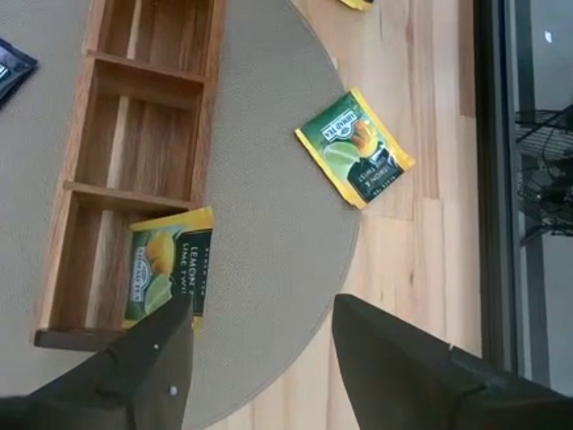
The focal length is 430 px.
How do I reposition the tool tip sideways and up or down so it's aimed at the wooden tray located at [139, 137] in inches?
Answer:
Left 2.8 inches; up 0.8 inches.
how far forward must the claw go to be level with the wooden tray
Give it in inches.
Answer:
7.5 inches.
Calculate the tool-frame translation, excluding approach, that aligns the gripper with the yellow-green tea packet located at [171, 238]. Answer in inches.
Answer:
Left 1.7 inches; down 1.1 inches.
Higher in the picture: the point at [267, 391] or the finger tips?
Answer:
The finger tips.
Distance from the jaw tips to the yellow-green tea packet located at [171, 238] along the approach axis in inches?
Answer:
4.8 inches.
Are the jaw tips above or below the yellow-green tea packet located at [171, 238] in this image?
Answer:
Below.
